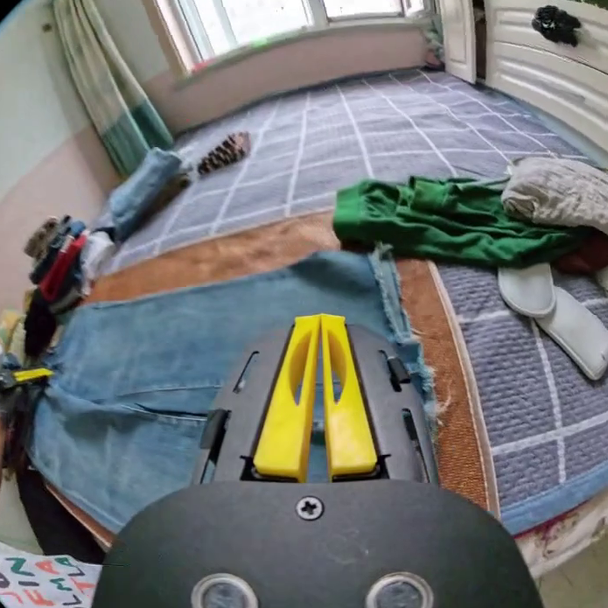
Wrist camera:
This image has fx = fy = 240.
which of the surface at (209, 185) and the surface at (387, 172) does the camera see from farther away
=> surface at (209, 185)
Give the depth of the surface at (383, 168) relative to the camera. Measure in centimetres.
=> 61.0
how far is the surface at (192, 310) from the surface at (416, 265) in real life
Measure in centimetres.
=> 46.9
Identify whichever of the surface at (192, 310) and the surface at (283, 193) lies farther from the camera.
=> surface at (283, 193)
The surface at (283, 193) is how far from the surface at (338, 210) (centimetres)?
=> 28.2
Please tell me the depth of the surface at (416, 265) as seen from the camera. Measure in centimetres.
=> 40.5
